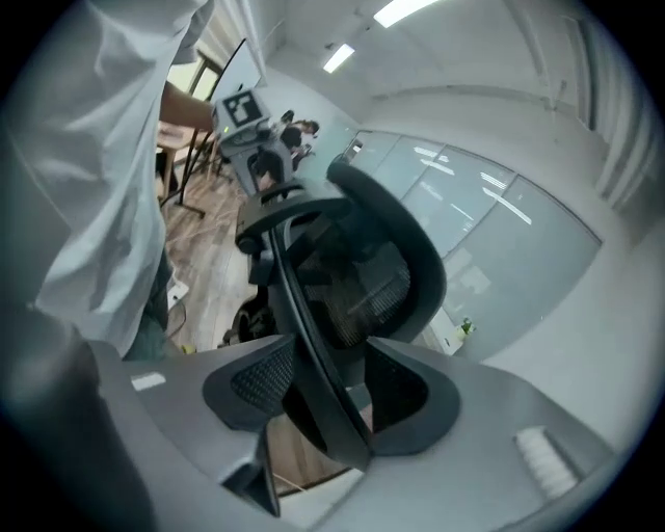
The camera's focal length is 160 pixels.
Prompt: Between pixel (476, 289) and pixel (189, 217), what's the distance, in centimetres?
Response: 281.3

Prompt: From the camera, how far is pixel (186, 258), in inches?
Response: 37.9

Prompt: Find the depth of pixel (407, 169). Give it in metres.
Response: 2.088

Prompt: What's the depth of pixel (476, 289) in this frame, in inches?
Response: 44.4

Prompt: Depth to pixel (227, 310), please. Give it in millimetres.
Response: 927

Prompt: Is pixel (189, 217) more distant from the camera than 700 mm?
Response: Yes

